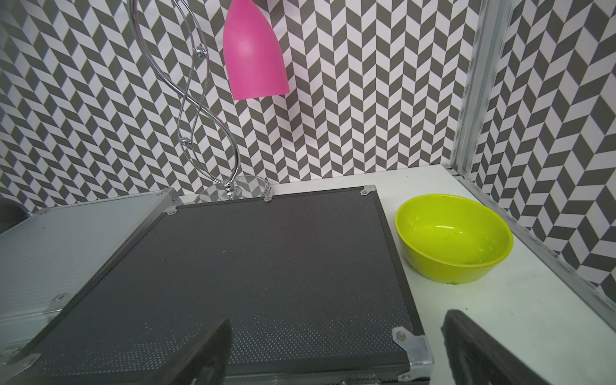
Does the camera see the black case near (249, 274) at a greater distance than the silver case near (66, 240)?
no

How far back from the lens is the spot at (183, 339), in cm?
~16.1 centimeters

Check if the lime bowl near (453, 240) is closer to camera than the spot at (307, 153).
yes

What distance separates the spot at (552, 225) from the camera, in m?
~0.307 meters

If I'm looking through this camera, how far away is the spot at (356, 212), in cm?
~26.4 centimeters

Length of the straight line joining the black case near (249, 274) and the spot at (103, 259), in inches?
~7.1 inches

